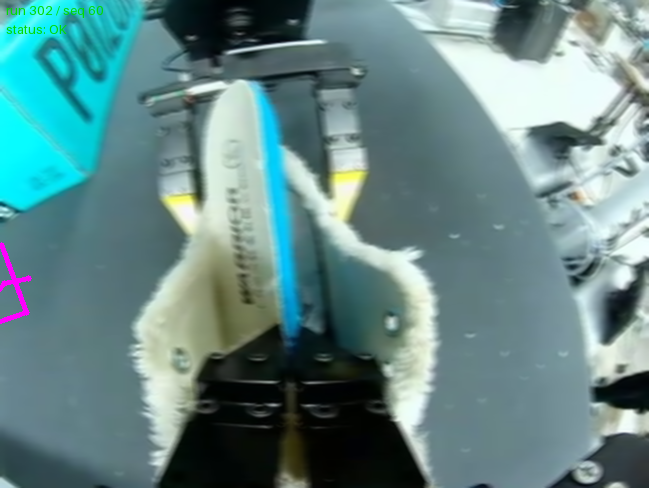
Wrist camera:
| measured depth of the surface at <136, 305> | 17.8 centimetres. |
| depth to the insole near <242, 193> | 10.7 centimetres. |
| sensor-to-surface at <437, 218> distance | 20.3 centimetres. |
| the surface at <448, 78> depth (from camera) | 25.7 centimetres. |
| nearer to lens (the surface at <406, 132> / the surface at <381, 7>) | The surface at <406, 132>. |
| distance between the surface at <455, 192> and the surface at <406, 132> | 6.5 centimetres. |
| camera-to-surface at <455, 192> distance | 21.1 centimetres. |
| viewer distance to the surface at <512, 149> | 22.9 centimetres. |
